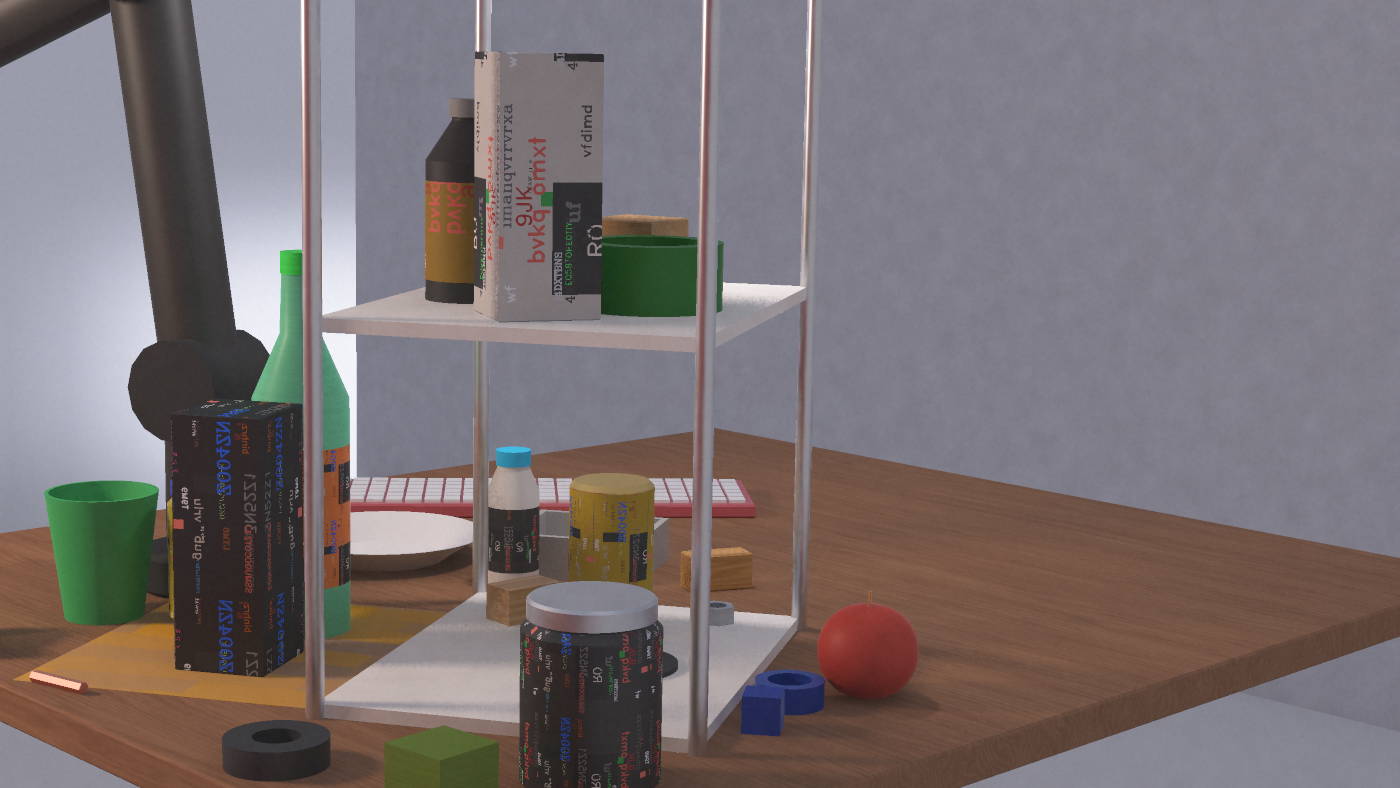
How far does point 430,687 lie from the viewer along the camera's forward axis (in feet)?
5.18

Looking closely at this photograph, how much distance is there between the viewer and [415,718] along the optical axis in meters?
1.52

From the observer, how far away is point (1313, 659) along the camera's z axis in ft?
5.98

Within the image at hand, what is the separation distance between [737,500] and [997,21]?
128.69 inches

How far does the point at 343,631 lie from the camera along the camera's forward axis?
1.75 metres

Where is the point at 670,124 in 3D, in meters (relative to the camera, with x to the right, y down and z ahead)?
(-0.081, -0.738, 6.068)

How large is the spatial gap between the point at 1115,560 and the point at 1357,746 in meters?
2.78

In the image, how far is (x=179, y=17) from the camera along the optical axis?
1.82 meters

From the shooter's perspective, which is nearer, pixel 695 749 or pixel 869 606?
pixel 695 749

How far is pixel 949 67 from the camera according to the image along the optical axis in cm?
537.8

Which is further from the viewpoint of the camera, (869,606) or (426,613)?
(426,613)

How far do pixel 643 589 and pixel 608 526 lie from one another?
287mm

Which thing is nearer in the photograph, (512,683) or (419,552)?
(512,683)

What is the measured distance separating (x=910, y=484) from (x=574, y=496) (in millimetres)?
780

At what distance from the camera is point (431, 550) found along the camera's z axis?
203.2 centimetres

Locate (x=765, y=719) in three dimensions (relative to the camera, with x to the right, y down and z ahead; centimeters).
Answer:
(4.5, 22.2, 151.4)

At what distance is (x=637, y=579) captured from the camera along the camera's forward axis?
1703mm
